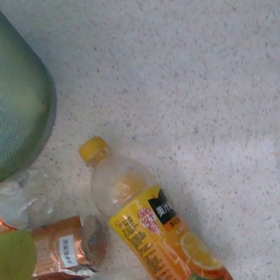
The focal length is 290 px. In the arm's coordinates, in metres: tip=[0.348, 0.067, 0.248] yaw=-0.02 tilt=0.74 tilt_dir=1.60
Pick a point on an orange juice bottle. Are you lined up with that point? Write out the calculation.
Orange juice bottle: pixel (164, 241)
Where the gripper would land if lowered vertically: (187, 229)
Offset right in the image ≈ -0.020 m
Offset up in the image ≈ -0.009 m
Image right, in the arm's axes = (cos(yaw), sin(yaw)) = (cos(-0.02), sin(-0.02)) = (1.000, -0.020)
Image up, in the arm's axes = (-sin(yaw), cos(yaw)) = (0.020, 1.000)
Move = offset right * image right + offset up * image up = -0.020 * (1.000, -0.020) + (-0.009) * (0.020, 1.000) = (-0.020, -0.009) m
Target = tip + move = (0.348, 0.067) + (-0.020, -0.009) = (0.328, 0.058) m
Distance to move = sqrt((-0.020)^2 + (-0.009)^2) = 0.022 m
Lined up (within 0.02 m)? 0.022 >= 0.02, so no
